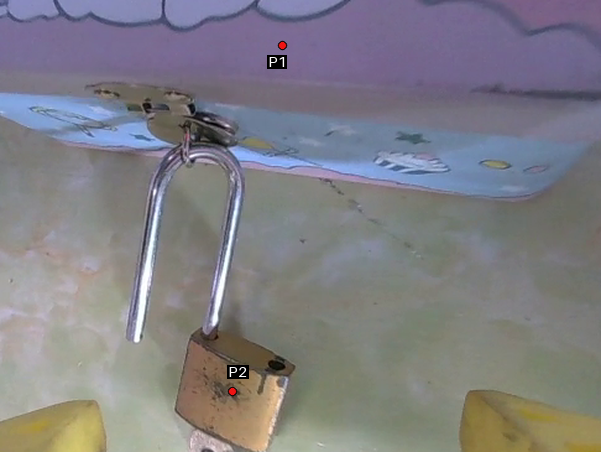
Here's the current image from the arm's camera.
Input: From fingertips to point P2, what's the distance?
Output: 3.9 centimetres
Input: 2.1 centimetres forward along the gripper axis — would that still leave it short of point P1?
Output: no
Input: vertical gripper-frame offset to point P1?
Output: 6.7 centimetres up
